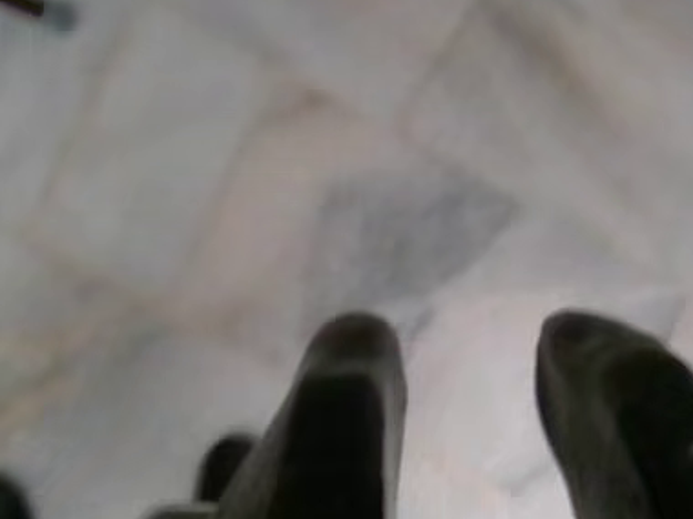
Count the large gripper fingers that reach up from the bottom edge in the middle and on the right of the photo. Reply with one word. Two
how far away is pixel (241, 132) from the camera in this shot 70.6 centimetres
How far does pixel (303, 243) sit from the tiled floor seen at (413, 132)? 15.0 centimetres
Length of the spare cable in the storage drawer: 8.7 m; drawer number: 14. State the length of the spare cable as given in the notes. 8.7 m
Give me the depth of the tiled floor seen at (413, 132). 70.4 centimetres
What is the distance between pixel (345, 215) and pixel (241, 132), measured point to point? 12.7 centimetres
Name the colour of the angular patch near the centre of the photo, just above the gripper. Grey
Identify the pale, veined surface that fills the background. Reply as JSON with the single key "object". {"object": "floor"}
